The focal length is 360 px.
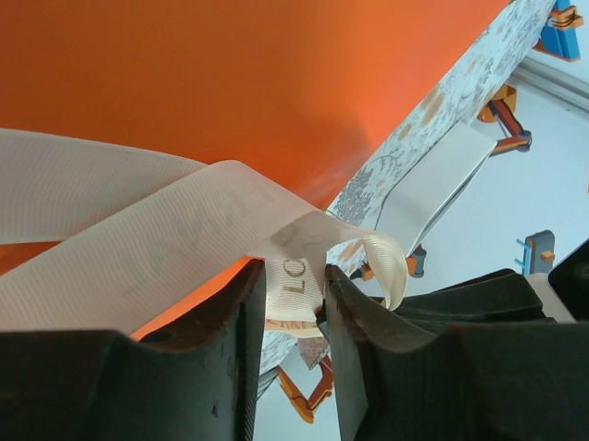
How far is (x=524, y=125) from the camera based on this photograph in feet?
2.136

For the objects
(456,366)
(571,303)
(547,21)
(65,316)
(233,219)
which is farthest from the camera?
(547,21)

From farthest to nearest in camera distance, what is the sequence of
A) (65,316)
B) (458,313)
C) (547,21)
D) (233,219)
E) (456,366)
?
1. (547,21)
2. (458,313)
3. (233,219)
4. (65,316)
5. (456,366)

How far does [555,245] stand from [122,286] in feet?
2.318

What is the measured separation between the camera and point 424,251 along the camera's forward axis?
2.199 feet

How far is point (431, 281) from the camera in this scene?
659 millimetres

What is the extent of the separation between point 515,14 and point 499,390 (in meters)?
0.483

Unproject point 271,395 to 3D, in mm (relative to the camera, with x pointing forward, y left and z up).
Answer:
(720, 45, -350)

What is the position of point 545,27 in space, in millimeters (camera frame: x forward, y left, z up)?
(562, -390, 301)

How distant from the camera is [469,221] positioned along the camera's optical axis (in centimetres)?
65.4

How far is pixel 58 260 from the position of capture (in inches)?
3.34

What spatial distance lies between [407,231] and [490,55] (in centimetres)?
22.7

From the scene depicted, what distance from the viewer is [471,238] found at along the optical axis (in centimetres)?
64.8

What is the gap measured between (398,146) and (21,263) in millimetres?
339

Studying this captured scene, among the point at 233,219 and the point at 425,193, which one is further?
the point at 425,193

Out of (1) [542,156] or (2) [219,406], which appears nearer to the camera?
(2) [219,406]

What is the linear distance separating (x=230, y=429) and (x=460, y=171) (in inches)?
18.21

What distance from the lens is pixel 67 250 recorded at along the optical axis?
0.282 feet

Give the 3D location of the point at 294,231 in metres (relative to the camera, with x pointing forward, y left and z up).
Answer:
(0.135, 0.000, -0.004)

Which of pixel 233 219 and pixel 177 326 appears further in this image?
pixel 233 219

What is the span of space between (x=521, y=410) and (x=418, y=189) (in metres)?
0.450

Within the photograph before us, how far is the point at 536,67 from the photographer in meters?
0.634

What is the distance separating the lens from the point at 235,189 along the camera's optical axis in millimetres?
109
